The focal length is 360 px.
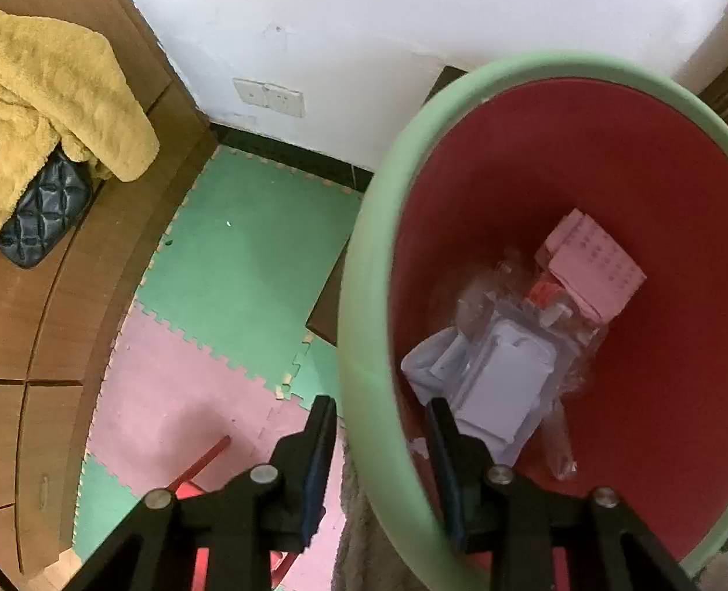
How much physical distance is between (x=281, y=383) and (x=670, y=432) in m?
0.844

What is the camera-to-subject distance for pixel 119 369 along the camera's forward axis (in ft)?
2.882

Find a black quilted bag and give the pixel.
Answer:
[43, 209]

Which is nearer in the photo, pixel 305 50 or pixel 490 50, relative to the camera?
pixel 490 50

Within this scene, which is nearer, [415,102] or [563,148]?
[563,148]

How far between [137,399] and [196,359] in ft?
0.837

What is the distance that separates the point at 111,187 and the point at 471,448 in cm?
86.5

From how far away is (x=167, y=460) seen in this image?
835 millimetres

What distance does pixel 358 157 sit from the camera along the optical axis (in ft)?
2.409

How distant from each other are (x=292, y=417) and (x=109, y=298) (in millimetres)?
601

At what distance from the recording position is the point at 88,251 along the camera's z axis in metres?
0.633

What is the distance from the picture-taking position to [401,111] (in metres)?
0.516

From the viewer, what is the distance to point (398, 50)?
39.0 cm

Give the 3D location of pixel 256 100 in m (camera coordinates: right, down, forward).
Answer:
(-0.245, -0.442, 0.682)

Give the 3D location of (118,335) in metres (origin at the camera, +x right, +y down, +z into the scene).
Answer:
(-0.747, 0.110, 0.877)

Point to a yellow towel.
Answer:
(31,86)

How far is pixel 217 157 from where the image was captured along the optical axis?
984mm

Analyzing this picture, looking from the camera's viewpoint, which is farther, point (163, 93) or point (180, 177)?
point (180, 177)

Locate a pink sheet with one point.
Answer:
(595,261)

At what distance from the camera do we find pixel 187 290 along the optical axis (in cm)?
91.3
